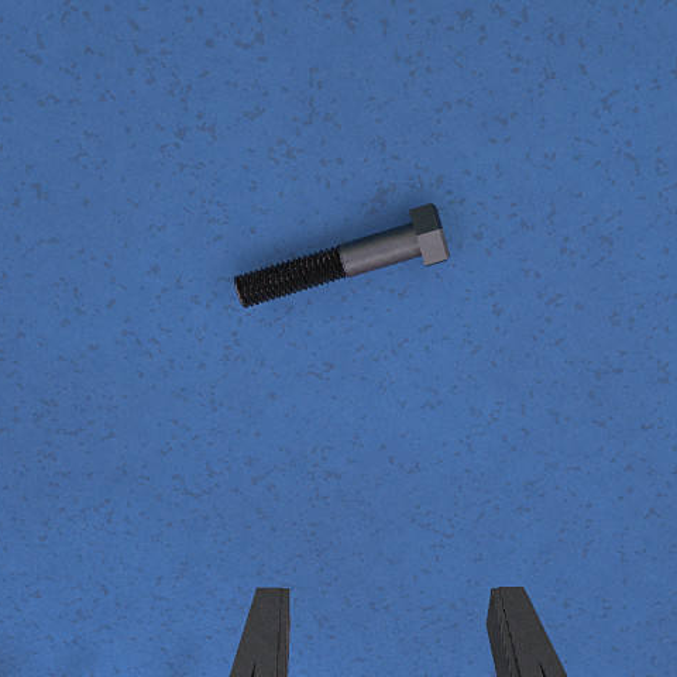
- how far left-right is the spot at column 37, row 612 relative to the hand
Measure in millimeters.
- Left 119 millimeters
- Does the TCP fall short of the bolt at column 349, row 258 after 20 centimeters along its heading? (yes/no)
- No
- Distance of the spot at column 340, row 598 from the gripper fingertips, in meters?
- Approximately 0.191 meters
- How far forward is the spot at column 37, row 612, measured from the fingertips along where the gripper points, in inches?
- Approximately 5.0 inches
